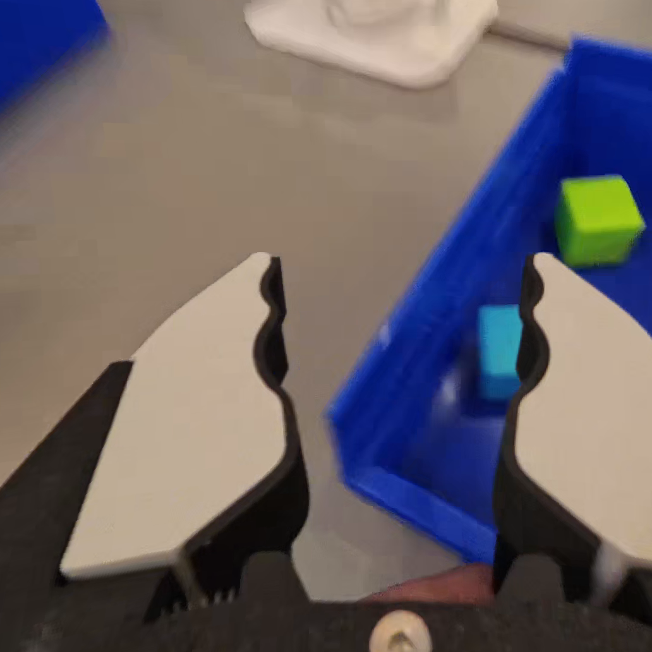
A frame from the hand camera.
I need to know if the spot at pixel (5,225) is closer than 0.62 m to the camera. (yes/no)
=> Yes.
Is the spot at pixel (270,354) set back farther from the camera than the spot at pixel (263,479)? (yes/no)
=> Yes.
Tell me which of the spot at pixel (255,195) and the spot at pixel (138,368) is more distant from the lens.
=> The spot at pixel (255,195).
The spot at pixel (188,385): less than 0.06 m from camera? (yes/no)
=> No.
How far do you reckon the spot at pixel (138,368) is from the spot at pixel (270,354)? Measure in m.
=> 0.022 m.
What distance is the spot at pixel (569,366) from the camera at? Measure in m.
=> 0.083 m.
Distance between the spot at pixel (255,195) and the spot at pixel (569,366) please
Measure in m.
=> 0.363 m.
